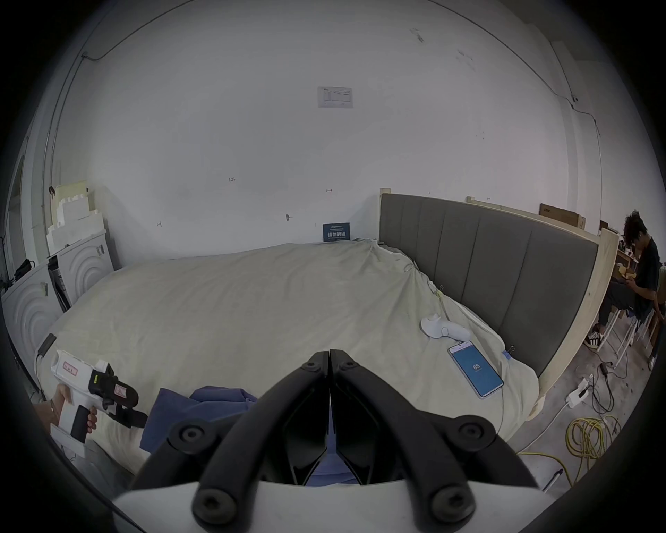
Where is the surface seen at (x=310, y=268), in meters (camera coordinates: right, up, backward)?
(-0.096, -0.006, -0.835)

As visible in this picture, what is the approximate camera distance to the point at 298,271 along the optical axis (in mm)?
819

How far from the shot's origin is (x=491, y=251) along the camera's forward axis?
15.29 inches

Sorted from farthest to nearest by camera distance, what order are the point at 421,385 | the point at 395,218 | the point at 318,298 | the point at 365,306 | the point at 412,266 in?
the point at 395,218
the point at 412,266
the point at 318,298
the point at 365,306
the point at 421,385

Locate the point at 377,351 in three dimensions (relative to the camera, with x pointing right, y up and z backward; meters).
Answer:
(0.099, -0.189, -0.410)

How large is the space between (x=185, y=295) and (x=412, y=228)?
0.971m

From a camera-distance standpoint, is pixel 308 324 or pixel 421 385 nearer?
pixel 421 385

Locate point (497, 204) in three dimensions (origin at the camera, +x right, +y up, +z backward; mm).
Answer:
(1573, 600, -1391)

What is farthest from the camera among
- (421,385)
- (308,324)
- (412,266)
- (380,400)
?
(412,266)

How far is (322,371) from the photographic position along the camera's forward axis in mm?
82

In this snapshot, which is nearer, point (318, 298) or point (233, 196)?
point (318, 298)

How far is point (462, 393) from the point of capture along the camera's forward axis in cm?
27.8

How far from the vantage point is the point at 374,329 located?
0.471 meters

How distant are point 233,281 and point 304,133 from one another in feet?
3.104

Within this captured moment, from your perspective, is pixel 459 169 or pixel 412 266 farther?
pixel 459 169

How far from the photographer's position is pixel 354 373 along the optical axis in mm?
78

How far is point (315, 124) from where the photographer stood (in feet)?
3.298

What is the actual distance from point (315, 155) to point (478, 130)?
4.706 ft

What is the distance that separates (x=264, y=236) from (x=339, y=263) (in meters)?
0.617

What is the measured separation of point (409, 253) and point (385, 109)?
1.005 metres

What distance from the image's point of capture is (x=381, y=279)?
0.703 meters

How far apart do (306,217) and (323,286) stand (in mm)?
674

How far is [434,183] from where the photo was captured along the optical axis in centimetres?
125.2
